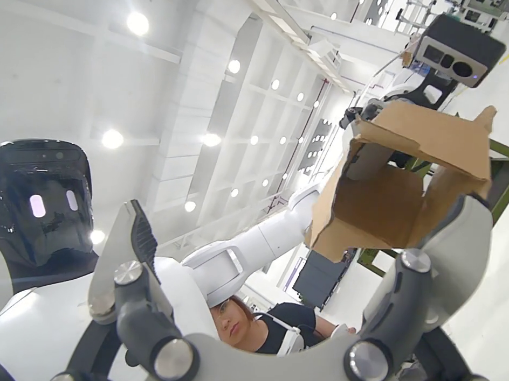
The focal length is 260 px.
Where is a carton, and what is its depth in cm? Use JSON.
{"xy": [376, 205], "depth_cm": 20.8}
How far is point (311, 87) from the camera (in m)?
6.500
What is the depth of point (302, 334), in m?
0.852
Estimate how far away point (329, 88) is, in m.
6.621
